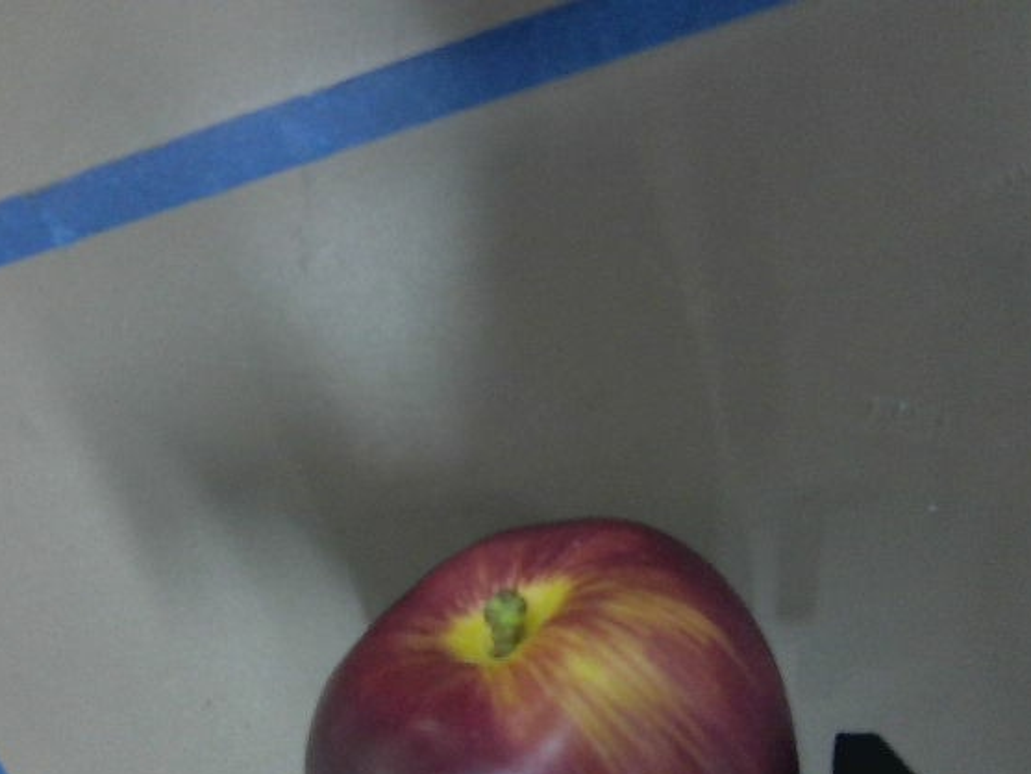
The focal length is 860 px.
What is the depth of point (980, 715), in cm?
17.4
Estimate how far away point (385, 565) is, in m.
0.166
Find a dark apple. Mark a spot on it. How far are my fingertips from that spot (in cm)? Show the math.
Where the fingertips would meet: at (565, 755), depth ≈ 16.0 cm
Dark apple: at (561, 717), depth ≈ 12.2 cm
Ahead = object depth - fingertip depth = 12.2 - 16.0 = -3.8 cm
Right of the fingertips ≈ -0.4 cm
Down from the fingertips ≈ -1.9 cm
Total distance = sqrt(ahead^2 + right^2 + down^2) = sqrt((-3.8)^2 + (-0.4)^2 + (-1.9)^2) = 4.3 cm
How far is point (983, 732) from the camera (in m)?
0.175
